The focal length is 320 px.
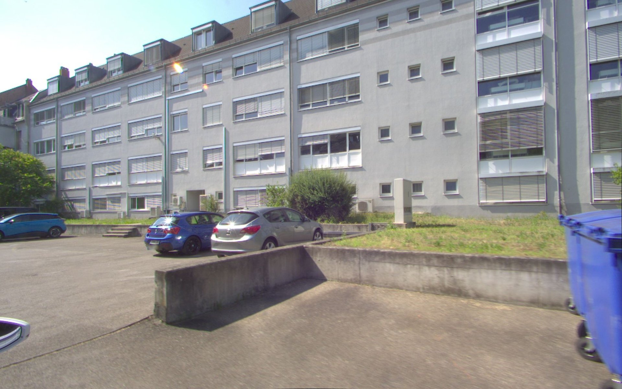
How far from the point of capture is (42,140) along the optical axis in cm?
3413

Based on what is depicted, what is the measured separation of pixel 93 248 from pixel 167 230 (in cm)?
520

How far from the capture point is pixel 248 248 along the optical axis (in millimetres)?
8161

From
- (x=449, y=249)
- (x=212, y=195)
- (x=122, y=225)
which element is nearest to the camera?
(x=449, y=249)

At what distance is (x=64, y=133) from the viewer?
106 feet

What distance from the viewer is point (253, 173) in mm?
22061

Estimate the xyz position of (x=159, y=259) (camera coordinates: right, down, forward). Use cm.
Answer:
(-468, 175, 984)

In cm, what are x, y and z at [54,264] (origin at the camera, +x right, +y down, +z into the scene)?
(-752, 179, 931)

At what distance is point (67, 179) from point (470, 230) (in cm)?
3726

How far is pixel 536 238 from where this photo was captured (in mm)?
7131

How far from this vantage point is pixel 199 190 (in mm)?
25719

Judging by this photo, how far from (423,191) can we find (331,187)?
19.4 ft

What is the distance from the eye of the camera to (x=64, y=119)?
1277 inches

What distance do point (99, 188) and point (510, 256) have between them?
33559mm

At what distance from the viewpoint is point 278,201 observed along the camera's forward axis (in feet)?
60.3

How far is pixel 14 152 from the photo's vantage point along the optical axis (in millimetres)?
30021

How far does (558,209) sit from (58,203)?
126ft

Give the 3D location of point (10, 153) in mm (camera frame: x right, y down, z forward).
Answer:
(-28206, -4206, 29786)

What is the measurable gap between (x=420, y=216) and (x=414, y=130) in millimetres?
5130

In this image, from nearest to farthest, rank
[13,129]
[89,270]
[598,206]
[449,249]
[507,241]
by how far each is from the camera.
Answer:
[449,249] → [507,241] → [89,270] → [598,206] → [13,129]

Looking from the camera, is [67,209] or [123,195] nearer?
[123,195]

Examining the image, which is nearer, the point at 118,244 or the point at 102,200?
the point at 118,244
